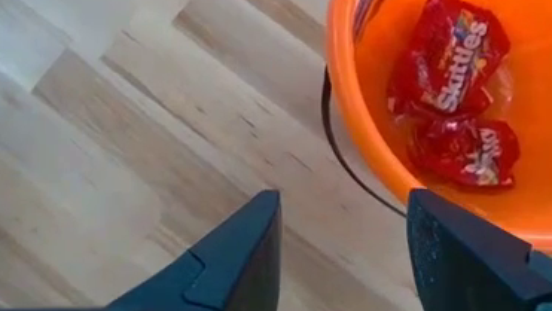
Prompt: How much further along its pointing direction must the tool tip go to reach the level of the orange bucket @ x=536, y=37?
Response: In the pointing direction, the distance still to close between the jaws and the orange bucket @ x=536, y=37 is 19.7 cm.

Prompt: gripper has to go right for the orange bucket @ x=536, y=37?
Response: yes

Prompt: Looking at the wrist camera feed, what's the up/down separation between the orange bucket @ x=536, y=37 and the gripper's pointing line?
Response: To bring the jaws onto the orange bucket @ x=536, y=37 vertically in the wrist view, the gripper should travel 0.4 cm up.

